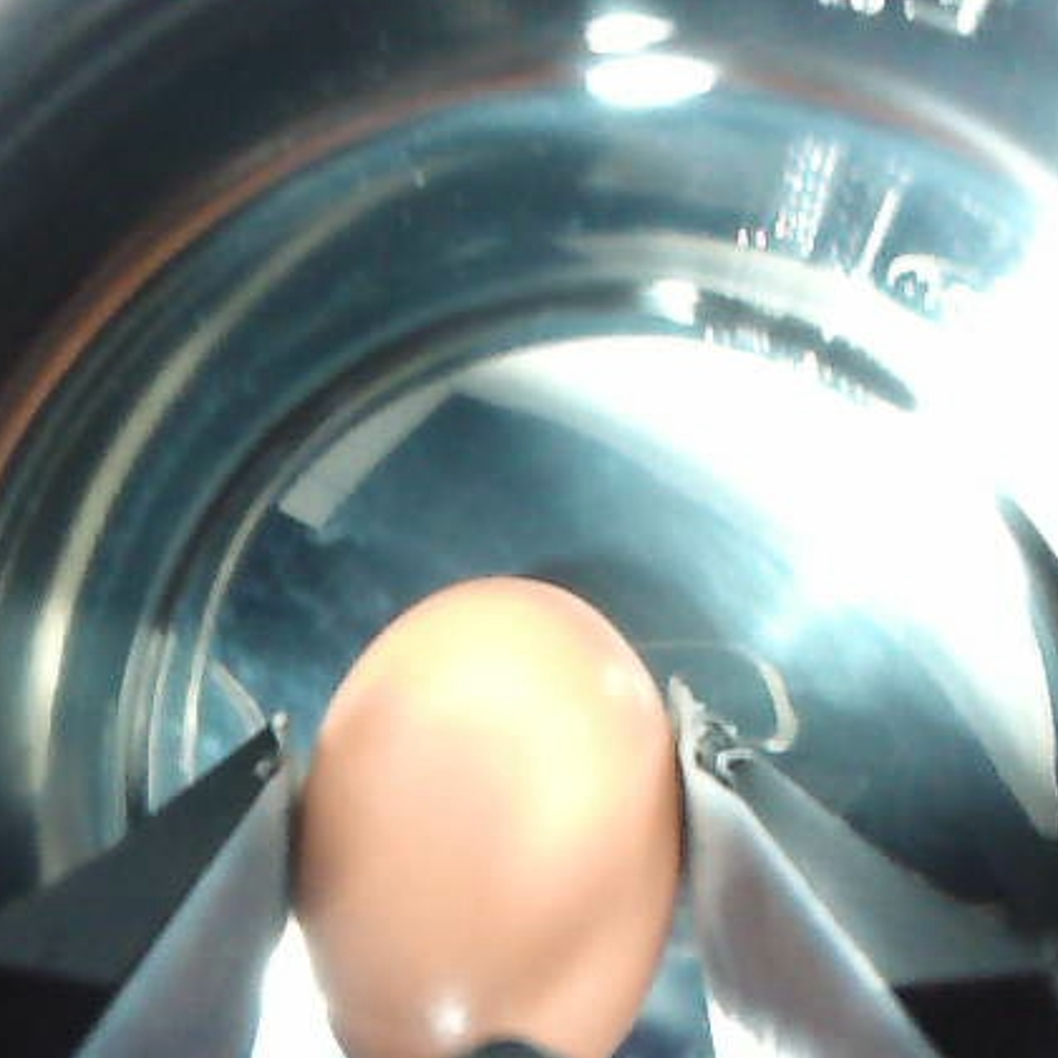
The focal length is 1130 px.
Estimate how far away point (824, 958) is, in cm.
8.7
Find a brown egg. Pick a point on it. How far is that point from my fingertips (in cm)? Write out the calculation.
Where the fingertips would meet: at (489, 749), depth ≈ 13.4 cm
Brown egg: at (489, 837), depth ≈ 10.8 cm
Forward = object depth - fingertip depth = 10.8 - 13.4 = -2.6 cm
Right of the fingertips ≈ 0.0 cm
Down from the fingertips ≈ 0.3 cm
Total distance = √(forward² + right² + down²) = √((-2.6)² + 0.0² + 0.3²) = 2.6 cm
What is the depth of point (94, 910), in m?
0.09
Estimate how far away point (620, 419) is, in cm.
16.6
